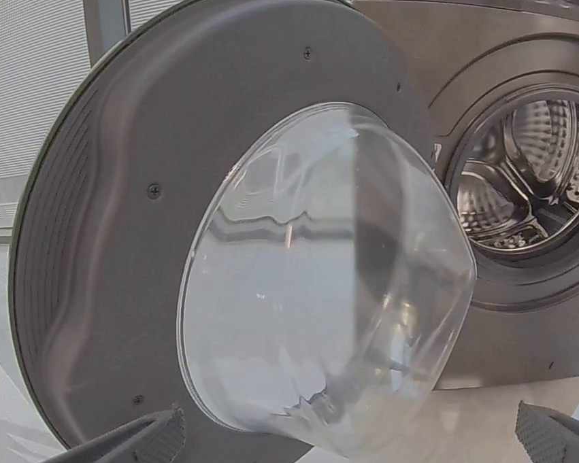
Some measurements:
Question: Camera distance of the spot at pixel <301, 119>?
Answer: approximately 0.228 meters

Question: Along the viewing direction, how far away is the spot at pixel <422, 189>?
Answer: approximately 0.292 meters

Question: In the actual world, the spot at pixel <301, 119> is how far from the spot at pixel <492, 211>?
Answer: approximately 0.736 meters

